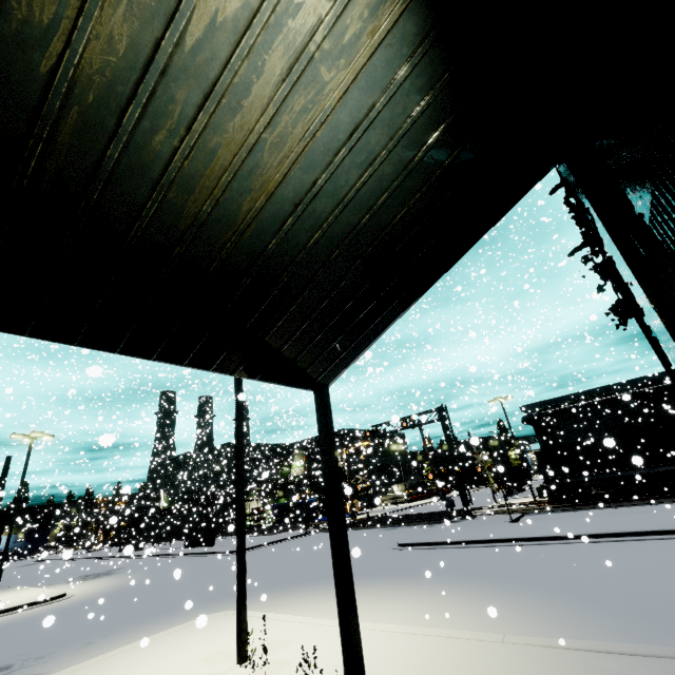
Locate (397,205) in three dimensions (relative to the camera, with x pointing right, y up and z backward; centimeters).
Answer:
(88, 195, -496)

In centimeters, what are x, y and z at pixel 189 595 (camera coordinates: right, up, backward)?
(-700, -1218, -1595)

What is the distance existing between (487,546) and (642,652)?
40.9 ft

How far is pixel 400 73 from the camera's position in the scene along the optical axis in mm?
3715

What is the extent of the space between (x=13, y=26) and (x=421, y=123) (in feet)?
12.7

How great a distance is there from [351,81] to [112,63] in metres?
2.20

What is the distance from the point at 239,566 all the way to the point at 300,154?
8.90 metres

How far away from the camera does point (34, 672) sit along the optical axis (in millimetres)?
9438

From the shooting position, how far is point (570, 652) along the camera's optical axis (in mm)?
5934

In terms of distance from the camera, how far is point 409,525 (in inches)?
1174

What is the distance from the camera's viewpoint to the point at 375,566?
16.0m

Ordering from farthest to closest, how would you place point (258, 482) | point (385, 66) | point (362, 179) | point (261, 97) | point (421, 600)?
point (258, 482), point (421, 600), point (362, 179), point (385, 66), point (261, 97)

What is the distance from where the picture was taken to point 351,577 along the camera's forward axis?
6156mm

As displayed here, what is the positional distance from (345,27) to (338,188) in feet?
5.04

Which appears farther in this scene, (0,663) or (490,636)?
(0,663)

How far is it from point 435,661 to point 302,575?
1232cm

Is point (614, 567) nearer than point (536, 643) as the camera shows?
No

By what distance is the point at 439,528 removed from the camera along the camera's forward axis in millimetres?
23328

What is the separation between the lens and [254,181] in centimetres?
387

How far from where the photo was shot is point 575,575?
10711mm

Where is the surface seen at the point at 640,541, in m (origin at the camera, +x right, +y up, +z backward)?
(12.14, -8.17, -13.51)

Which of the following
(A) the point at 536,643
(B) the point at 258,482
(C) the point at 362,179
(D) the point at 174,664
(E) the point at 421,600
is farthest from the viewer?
(B) the point at 258,482

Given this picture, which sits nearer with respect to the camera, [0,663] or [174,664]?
[174,664]
